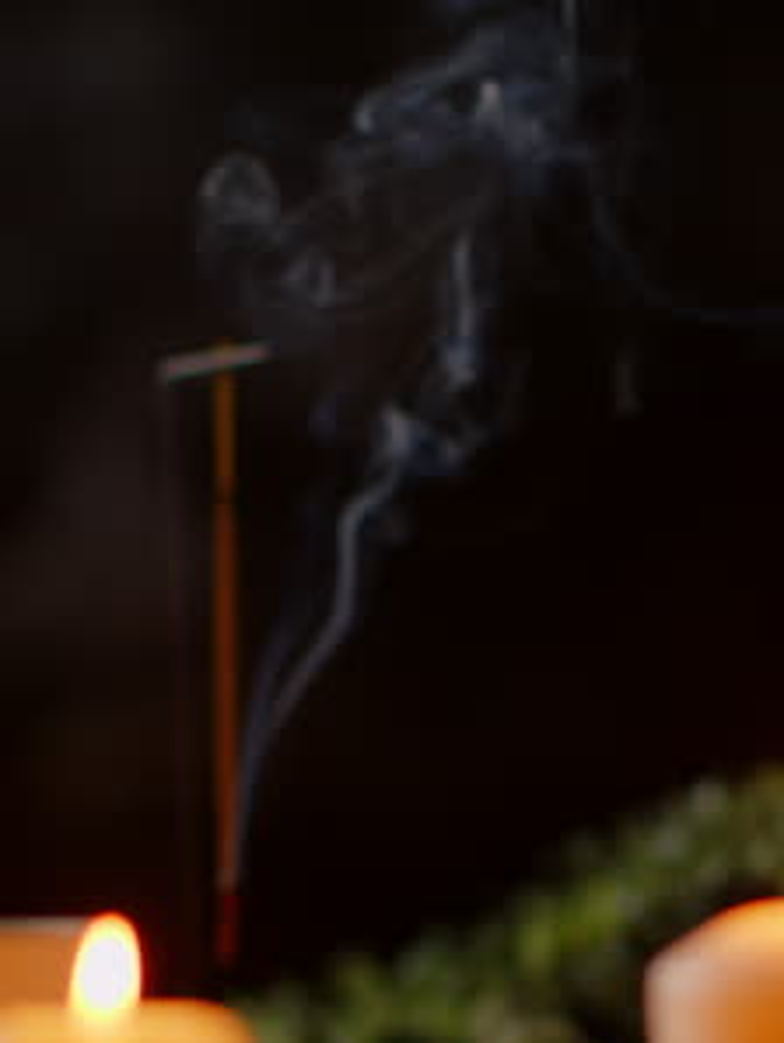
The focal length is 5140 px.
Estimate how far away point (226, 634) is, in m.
2.66
